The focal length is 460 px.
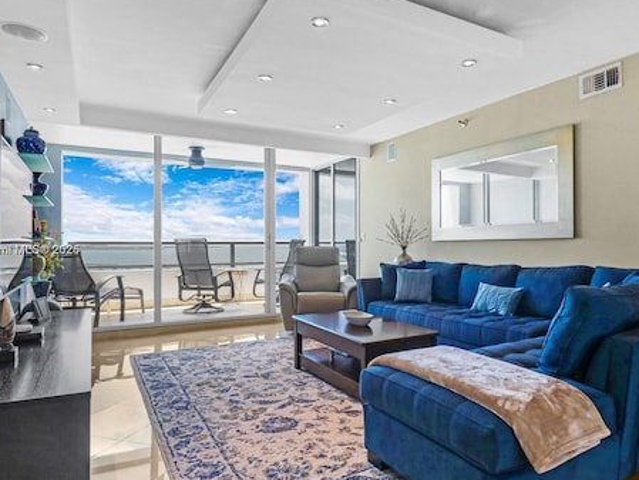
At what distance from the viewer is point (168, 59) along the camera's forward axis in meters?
3.80

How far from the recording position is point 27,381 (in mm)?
2128

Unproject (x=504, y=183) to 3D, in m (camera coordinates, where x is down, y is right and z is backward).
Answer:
(-0.58, 1.88, -4.59)

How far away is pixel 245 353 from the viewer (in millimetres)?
4497

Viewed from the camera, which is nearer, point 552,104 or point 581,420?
point 581,420

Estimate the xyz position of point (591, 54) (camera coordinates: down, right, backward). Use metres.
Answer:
(-1.42, 2.09, -3.46)

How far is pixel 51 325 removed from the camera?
139 inches

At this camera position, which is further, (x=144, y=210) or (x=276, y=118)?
(x=144, y=210)

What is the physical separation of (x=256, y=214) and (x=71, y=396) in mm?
4705

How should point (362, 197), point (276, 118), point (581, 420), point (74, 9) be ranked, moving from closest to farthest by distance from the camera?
1. point (581, 420)
2. point (74, 9)
3. point (276, 118)
4. point (362, 197)

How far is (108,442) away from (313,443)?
115 centimetres

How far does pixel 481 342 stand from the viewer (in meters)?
3.47

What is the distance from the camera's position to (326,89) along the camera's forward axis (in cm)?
392

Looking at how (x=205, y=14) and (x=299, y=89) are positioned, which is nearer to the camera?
(x=205, y=14)

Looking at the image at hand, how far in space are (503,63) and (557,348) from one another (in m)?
2.31

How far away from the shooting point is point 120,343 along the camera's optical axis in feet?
17.2

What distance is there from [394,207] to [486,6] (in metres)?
3.67

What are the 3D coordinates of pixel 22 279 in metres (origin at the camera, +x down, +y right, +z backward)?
(0.27, -2.01, -3.31)

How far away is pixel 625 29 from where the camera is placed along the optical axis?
119 inches

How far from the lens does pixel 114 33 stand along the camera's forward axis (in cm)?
335

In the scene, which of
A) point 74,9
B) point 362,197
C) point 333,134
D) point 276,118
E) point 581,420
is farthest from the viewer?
point 362,197

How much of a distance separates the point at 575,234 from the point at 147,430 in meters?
3.60

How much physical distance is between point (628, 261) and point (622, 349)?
207 cm
